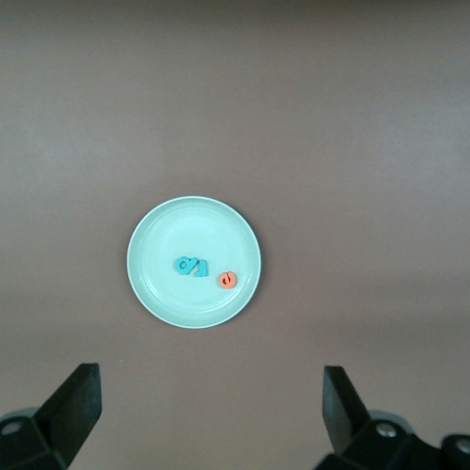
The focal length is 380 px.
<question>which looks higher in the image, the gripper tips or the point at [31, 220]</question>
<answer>the point at [31, 220]</answer>
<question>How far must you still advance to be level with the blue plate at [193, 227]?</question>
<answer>approximately 41.8 cm</answer>
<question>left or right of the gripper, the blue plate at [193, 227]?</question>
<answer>left</answer>
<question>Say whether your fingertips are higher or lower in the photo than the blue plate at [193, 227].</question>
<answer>lower</answer>
